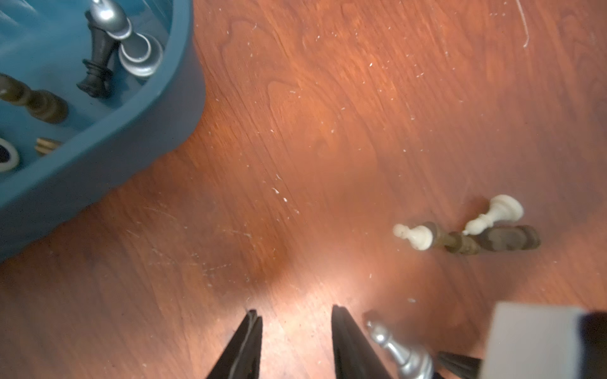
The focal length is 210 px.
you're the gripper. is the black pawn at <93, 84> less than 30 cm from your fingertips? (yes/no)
Yes
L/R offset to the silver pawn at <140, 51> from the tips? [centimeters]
About 9.0 cm to the left.
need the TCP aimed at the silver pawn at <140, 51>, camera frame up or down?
Head up to aim at the silver pawn at <140, 51>.
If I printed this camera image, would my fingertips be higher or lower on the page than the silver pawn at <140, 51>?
In the camera image, the fingertips appear lower than the silver pawn at <140, 51>.
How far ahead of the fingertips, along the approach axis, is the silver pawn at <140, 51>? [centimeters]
7.8 cm along the approach axis.
